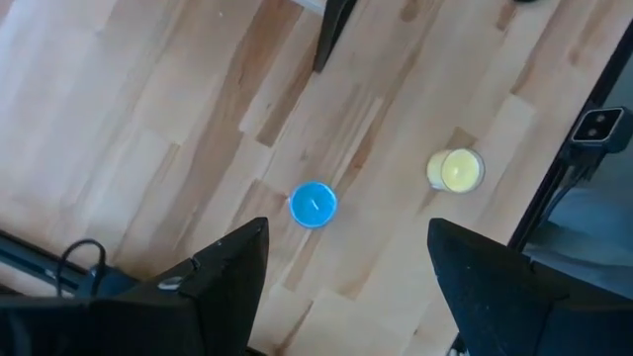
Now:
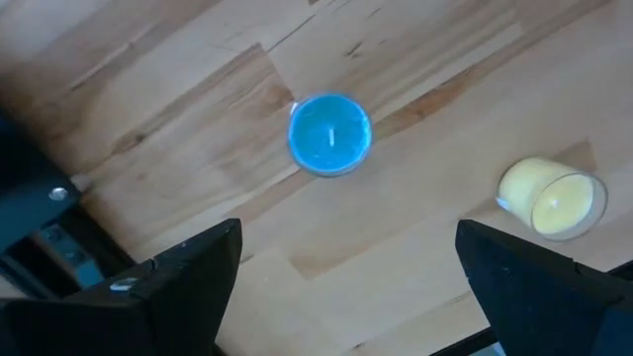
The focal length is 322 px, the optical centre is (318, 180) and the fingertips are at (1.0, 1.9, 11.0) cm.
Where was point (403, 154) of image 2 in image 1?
[362, 192]
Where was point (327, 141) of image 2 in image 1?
[314, 207]
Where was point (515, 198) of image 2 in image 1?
[435, 180]
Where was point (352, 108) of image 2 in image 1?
[316, 185]
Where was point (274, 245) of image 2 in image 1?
[322, 287]
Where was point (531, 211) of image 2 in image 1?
[445, 181]
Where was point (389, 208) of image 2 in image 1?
[373, 226]
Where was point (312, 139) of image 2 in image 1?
[306, 211]
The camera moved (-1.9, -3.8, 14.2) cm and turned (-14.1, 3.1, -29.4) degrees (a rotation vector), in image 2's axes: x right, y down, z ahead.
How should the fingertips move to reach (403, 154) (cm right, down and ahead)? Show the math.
Same point in image 1: (362, 192)
Lens distortion: small
With the camera's turn undone = (362, 192) rotated by (14.1, -3.1, 29.4) degrees = (354, 131)
Parallax in x = 354 - 403 = -49 px
Pixels from centre = 354 - 318 = 36 px
Depth = (focal length · move right - pixels from centre · move ahead) / parallax = (322 · (-1.9) - 36 · 14.2) / (-49) = (-611.8 - 511.2) / (-49) = -1123 / (-49) = 22.9 cm
Right of the camera = (x - centre x) · depth / focal length = (403 - 318) · 22.9 / 322 = 6.0 cm
Down from the camera = (y - centre y) · depth / focal length = (154 - 180) · 22.9 / 322 = -1.8 cm
From the fingertips = (right, down, depth) - fingertips = (6.0, -1.8, 22.9) - (1.0, 1.9, 11.0) = (5.0, -3.7, 11.9) cm
Between the fingers? no
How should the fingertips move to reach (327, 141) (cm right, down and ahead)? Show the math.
Same point in image 1: (314, 207)
Lens distortion: small, but the point shifts too little to triangulate reliably
Depth by eye ≈ 19.6 cm
Right of the camera = (x - centre x) · depth / focal length = (327 - 318) · 19.6 / 322 = 0.5 cm
Down from the camera = (y - centre y) · depth / focal length = (141 - 180) · 19.6 / 322 = -2.4 cm
From the fingertips = (right, down, depth) - fingertips = (0.5, -2.4, 19.6) - (1.0, 1.9, 11.0) = (-0.5, -4.3, 8.6) cm
Between the fingers? no
